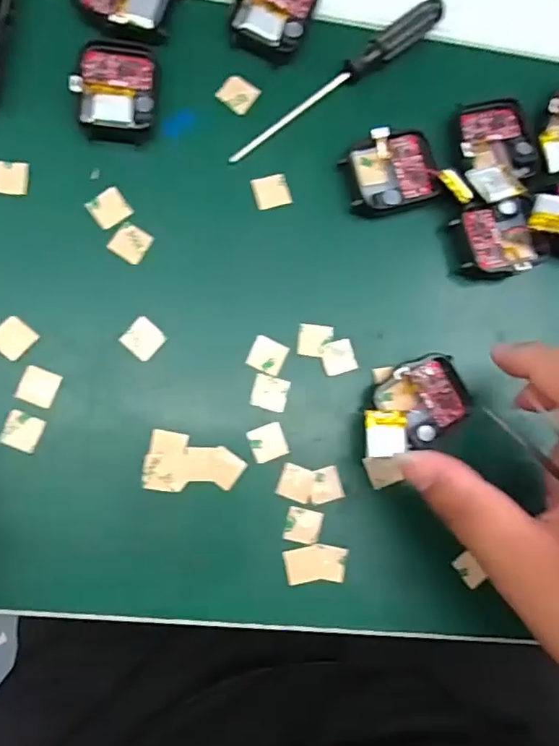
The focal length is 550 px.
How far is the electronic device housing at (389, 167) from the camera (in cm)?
26.9
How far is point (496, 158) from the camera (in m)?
0.263
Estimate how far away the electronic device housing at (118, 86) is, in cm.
25.6
